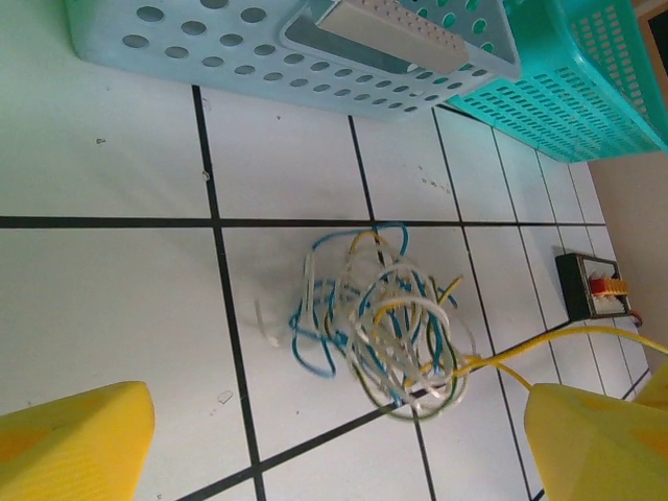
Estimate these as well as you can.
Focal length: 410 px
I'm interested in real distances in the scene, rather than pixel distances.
Prompt: Distance, pixel (x=644, y=470) to pixel (x=292, y=400)?
Response: Straight line: 0.137 m.

Prompt: What's the camera depth reading for pixel (x=482, y=241)?
Response: The camera is 0.324 m from pixel (x=482, y=241).

Prompt: Tell me whether pixel (x=438, y=265) is closer to the camera than pixel (x=292, y=400). Write 1 for yes and 0 for no.
Response: 0

Prompt: Which one is closer up, pixel (x=501, y=199) or pixel (x=300, y=486)?
Response: The nearer one is pixel (x=300, y=486).

Prompt: What is the depth value of pixel (x=112, y=408)?
Response: That's 0.078 m.

